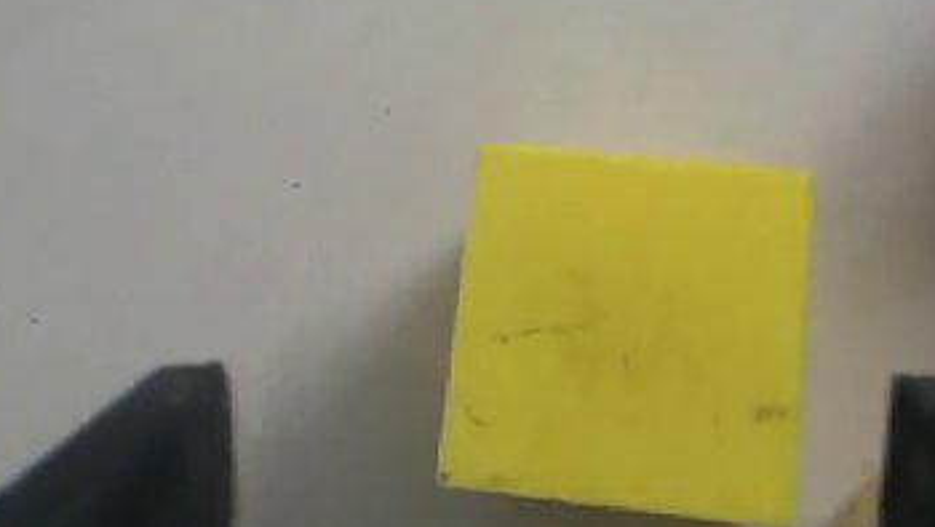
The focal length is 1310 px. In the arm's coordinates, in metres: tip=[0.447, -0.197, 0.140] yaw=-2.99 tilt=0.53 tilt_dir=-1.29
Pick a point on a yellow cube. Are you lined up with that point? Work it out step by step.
Yellow cube: at (629, 330)
Spot straight below the gripper: (610, 406)
Error right in the image ≈ 0.003 m
Error up in the image ≈ 0.013 m
Image right, in the arm's axes = (cos(yaw), sin(yaw)) = (cos(-2.99), sin(-2.99)) = (-0.989, -0.151)
Image up, in the arm's axes = (-sin(yaw), cos(yaw)) = (0.151, -0.989)
Move = error right * image right + error up * image up = 0.003 * (-0.989, -0.151) + 0.013 * (0.151, -0.989) = (-0.001, -0.013) m
New position = tip + move = (0.447, -0.197) + (-0.001, -0.013) = (0.446, -0.210) m
Distance to move = sqrt((-0.001)^2 + (-0.013)^2) = 0.013 m
Lined up (within 0.02 m)? 0.013 < 0.02, so yes
